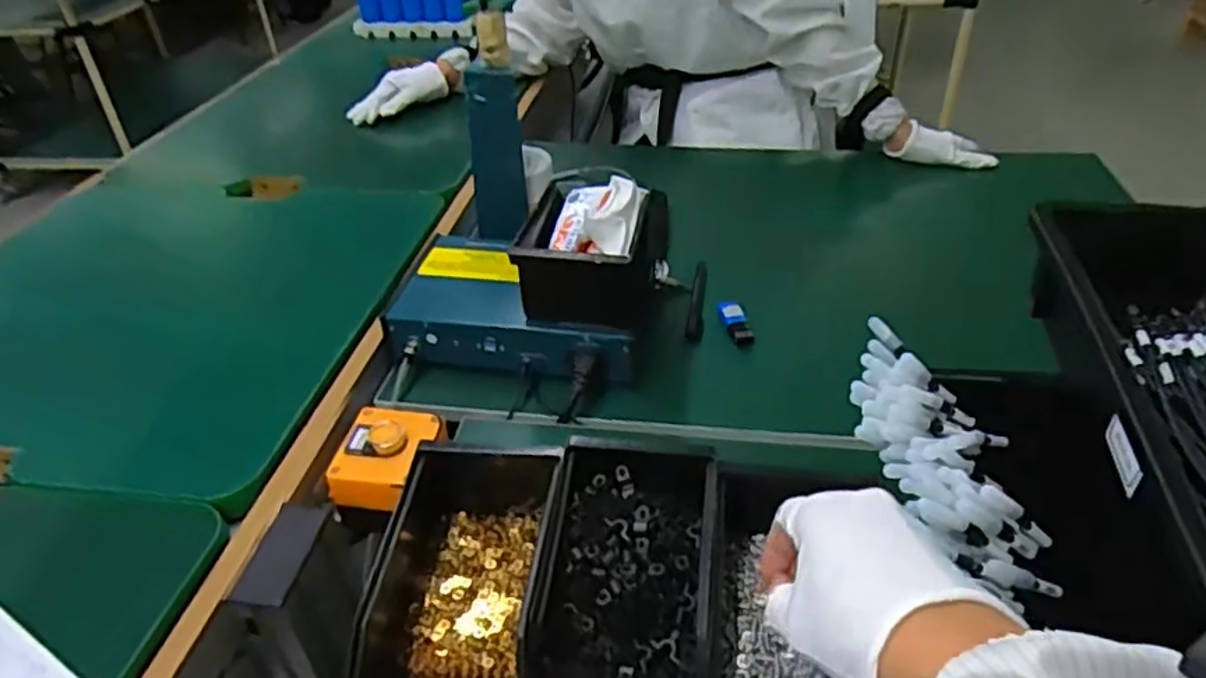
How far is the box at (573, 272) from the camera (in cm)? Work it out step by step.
Opposite edges: (509, 249), (668, 249)
Real size: about 14.7 cm
Size in the image = 668 - 509 = 159 px
Focal length: about 790 px
Distance from the camera = focal length * real size / size in the image = 790 * 14.7 / 159 = 73.0 cm
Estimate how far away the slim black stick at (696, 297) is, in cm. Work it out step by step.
Opposite edges: (700, 261), (693, 342)
Real size: about 8.4 cm
Size in the image = sqrt((700 - 693)^2 + (342 - 261)^2) = 81 px
Distance from the camera = focal length * real size / size in the image = 790 * 8.4 / 81 = 81.9 cm
